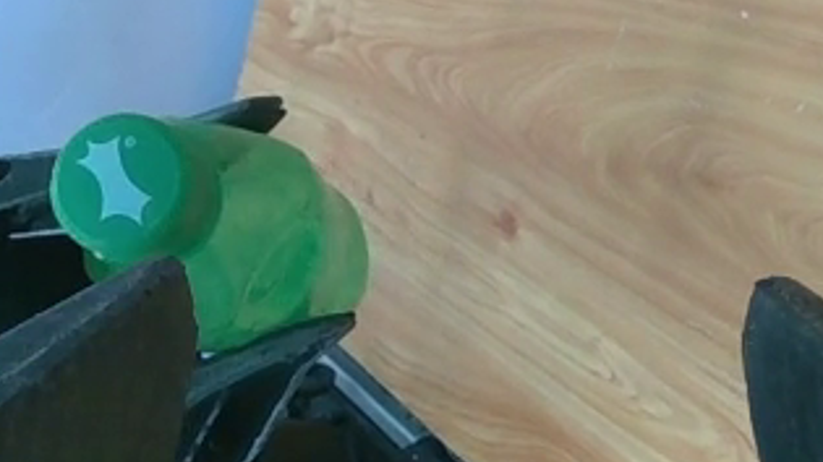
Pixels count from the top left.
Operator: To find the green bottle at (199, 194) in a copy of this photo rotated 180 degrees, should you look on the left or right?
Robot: right
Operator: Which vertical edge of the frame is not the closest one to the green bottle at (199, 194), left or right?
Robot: right
